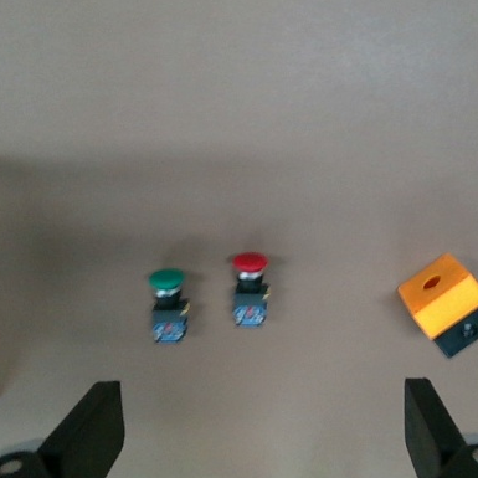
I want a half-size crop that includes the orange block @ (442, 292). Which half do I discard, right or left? left
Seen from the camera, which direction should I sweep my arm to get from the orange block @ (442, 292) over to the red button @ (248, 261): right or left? left
